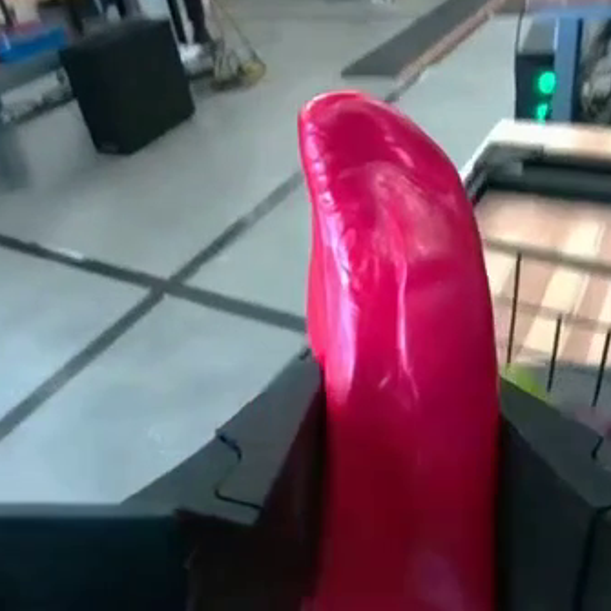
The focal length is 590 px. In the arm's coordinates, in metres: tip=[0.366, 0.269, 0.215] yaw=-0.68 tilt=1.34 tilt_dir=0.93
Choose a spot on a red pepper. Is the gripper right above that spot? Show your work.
Red pepper: at (396, 283)
Where the gripper would land: (399, 390)
Gap right in the picture ~ 0.003 m
Gap up in the picture ~ -0.010 m (measured parallel to the ground, though from here the point appears above the landing spot)
Picture right, in the arm's axes = (cos(yaw), sin(yaw)) = (cos(-0.68), sin(-0.68)) = (0.778, -0.629)
Picture up, in the arm's axes = (-sin(yaw), cos(yaw)) = (0.629, 0.778)
Move = gap right * picture right + gap up * picture up = 0.003 * (0.778, -0.629) + (-0.010) * (0.629, 0.778) = (-0.004, -0.010) m
New position = tip + move = (0.366, 0.269) + (-0.004, -0.010) = (0.362, 0.259) m
Length of the move = sqrt((-0.004)**2 + (-0.010)**2) = 0.011 m
Lined up (within 0.02 m)? 0.011 < 0.02, so yes
